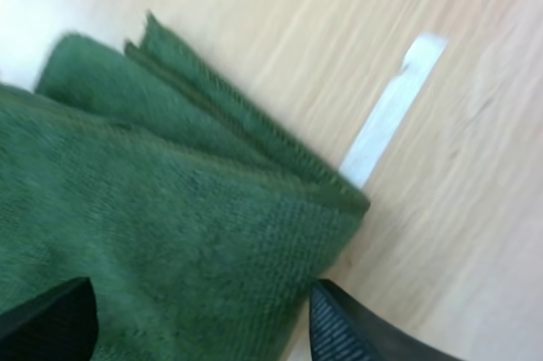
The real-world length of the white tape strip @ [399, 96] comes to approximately 5.3cm.
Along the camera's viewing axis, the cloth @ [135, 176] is 13.2cm out.
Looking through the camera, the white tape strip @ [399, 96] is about 12.3cm away.
